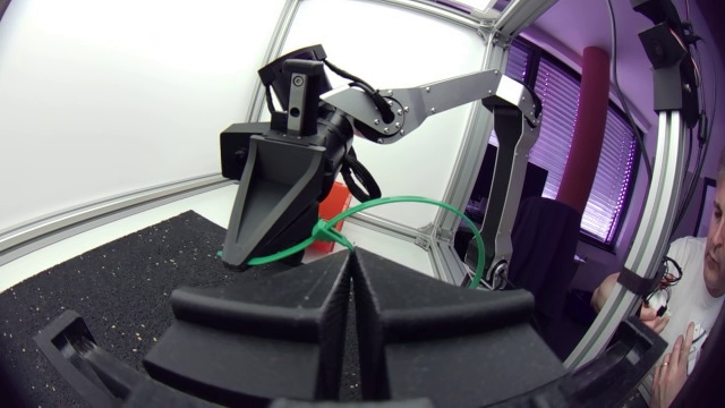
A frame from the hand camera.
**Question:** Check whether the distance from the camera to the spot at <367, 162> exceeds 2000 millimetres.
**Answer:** no

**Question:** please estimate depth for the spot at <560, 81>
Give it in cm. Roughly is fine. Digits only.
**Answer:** 206

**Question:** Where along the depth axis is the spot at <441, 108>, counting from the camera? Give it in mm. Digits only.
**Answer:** 272

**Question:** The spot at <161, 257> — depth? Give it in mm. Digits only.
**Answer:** 318

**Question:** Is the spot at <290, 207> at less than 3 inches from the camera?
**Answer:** no

